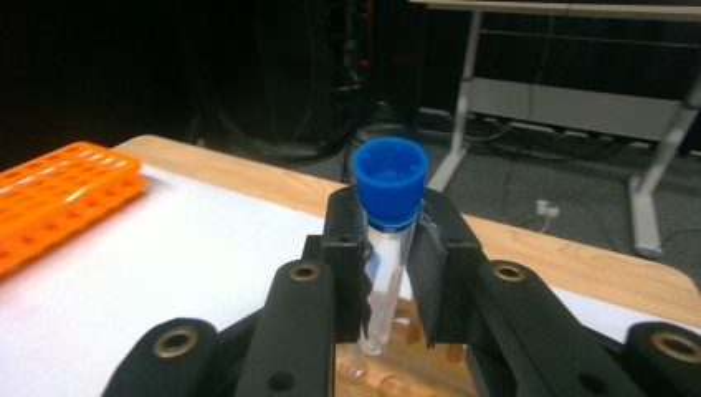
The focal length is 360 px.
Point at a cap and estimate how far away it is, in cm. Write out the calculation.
Position in the image: (386, 157)
Edges: (390, 138), (390, 229)
Apparent span = 229 - 138 = 91 px
Physical span ~ 2.0 cm
Distance = focal length * physical span / apparent span = 360 * 2.0 / 91 = 7.9 cm
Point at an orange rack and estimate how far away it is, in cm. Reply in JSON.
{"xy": [65, 187], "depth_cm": 38.5}
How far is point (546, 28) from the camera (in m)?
1.467
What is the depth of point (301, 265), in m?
0.071
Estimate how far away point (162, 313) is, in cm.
30.6
